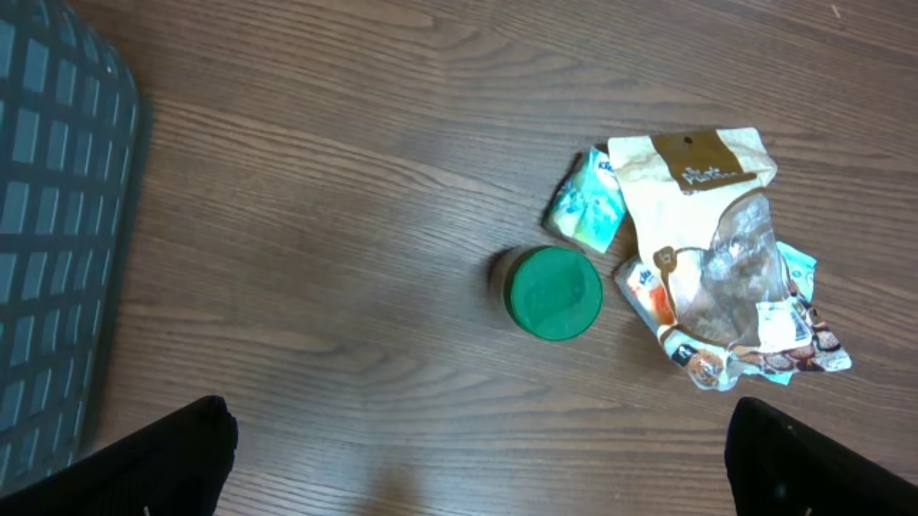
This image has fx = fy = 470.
Compared with the fingertips, the green-lidded can at (547, 284) sits off to the side by 59mm to the right.
The approach depth from the fingertips to the teal packet at (588, 209) is about 282mm.
For the fingers to line up with the teal packet at (588, 209), the hand should shift 103mm to the right.
The distance separating the white label at (785, 334) from the fingertips is 366mm.
In the pointing direction, the distance still to close between the jaws and the green-lidded can at (547, 284) is 205mm.
